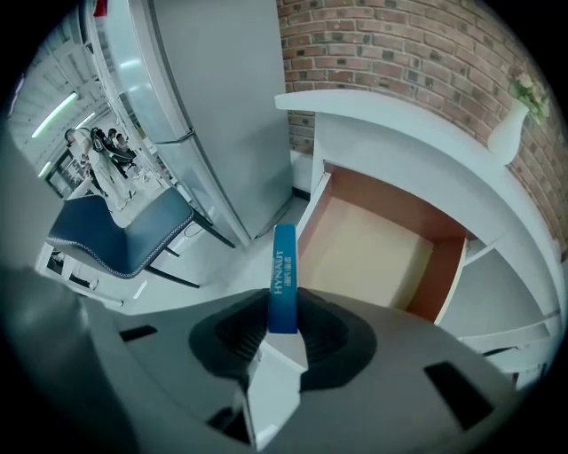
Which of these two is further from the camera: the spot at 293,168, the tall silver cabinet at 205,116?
The spot at 293,168

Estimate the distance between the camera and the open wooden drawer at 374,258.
23.7 cm

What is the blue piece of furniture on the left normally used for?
Sitting on

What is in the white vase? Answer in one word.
Flowers

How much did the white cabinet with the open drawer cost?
Can't tell from the photo

